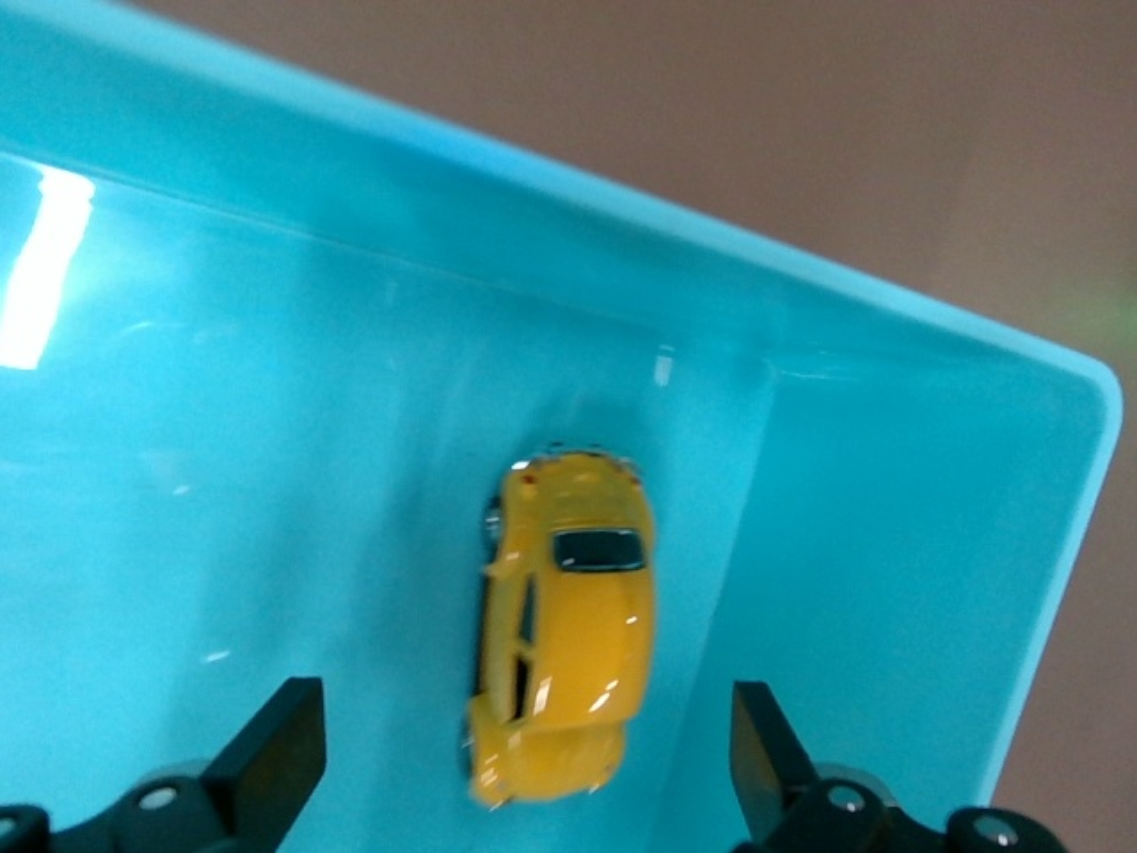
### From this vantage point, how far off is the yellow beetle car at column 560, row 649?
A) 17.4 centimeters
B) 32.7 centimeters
A

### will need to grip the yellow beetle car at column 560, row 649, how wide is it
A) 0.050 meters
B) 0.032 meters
A

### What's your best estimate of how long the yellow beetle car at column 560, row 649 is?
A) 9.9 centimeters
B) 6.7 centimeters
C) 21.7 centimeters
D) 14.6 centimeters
A

